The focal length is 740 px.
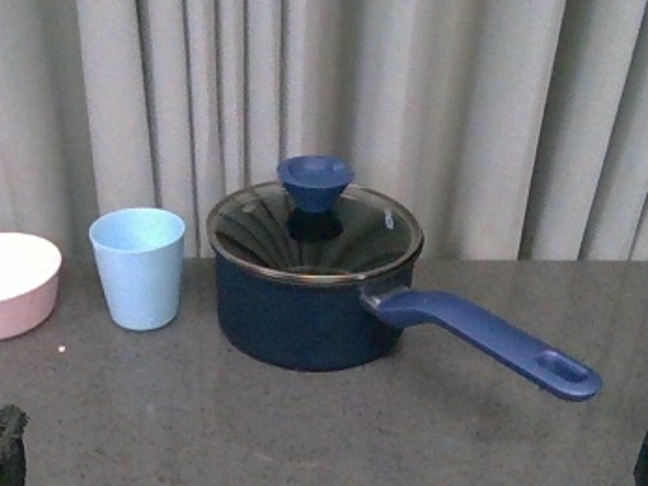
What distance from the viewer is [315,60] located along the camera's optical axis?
0.636 meters

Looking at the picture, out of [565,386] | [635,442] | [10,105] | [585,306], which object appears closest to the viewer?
[565,386]

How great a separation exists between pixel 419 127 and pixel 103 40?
28.5 cm

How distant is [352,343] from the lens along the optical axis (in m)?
0.555

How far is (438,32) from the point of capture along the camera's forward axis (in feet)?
2.140

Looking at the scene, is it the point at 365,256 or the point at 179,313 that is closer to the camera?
the point at 365,256

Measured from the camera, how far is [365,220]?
1.967 ft

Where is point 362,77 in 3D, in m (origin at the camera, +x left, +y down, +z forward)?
(-0.033, -0.147, 0.671)

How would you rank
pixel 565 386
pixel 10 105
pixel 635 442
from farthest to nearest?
pixel 10 105 → pixel 635 442 → pixel 565 386

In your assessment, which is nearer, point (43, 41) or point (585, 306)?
point (43, 41)

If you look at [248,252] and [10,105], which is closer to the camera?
[248,252]

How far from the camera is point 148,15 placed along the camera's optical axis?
59.4 centimetres

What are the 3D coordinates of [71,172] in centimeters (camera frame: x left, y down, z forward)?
(24.0, -6.7, 69.0)

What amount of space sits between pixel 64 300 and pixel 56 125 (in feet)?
0.526

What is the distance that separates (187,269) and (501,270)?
11.77 inches

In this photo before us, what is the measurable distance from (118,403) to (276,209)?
201 millimetres

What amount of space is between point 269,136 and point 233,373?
0.218m

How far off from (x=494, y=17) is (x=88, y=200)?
1.322ft

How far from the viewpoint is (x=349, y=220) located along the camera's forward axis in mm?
599

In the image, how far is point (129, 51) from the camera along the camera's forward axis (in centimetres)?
60.5

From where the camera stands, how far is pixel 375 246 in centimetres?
56.5

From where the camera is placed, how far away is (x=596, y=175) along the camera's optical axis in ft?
2.331

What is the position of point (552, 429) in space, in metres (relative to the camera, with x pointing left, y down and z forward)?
(-0.157, 0.130, 0.522)
